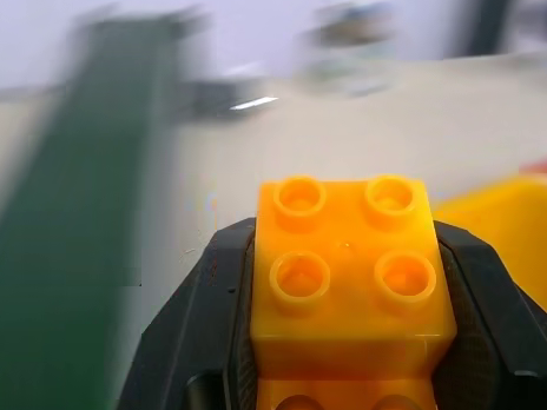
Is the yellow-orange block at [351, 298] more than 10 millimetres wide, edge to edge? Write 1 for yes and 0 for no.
1

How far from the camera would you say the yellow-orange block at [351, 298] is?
7.4 centimetres

